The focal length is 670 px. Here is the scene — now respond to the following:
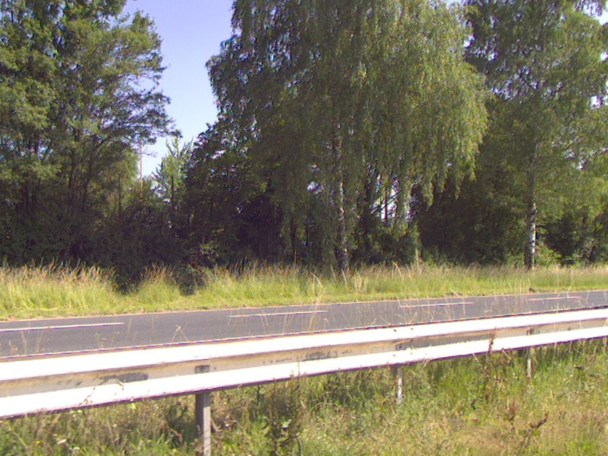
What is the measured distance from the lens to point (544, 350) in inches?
290

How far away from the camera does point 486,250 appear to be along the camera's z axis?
47603 millimetres

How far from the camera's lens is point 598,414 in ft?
21.0

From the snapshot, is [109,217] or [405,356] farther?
[109,217]

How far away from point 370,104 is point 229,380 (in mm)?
21581

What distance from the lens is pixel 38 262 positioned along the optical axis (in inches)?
1005

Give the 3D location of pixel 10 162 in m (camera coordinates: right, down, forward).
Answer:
(-12.26, -2.70, 26.49)

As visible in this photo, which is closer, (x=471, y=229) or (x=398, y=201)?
(x=398, y=201)

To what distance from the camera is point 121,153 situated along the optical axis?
84.0 ft

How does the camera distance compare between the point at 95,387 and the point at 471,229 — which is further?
the point at 471,229

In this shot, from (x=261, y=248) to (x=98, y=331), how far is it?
2189 cm

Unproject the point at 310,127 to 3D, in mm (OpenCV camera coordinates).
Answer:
(163, -3558, 25500)

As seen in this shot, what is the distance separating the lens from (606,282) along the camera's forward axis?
116 ft

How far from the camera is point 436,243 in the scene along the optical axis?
48.4 m

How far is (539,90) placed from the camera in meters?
33.1

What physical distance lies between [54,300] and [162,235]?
49.2 ft

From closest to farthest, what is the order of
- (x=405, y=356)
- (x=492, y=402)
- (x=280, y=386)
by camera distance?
(x=280, y=386)
(x=405, y=356)
(x=492, y=402)

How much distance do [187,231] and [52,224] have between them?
768 centimetres

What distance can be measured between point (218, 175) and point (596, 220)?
35.2m

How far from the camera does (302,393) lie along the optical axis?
5.00 meters

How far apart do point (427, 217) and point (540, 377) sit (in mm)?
40702

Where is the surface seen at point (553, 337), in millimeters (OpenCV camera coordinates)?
(2494, 1092, 7572)

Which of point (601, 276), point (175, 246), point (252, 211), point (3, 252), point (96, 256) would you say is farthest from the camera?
point (601, 276)
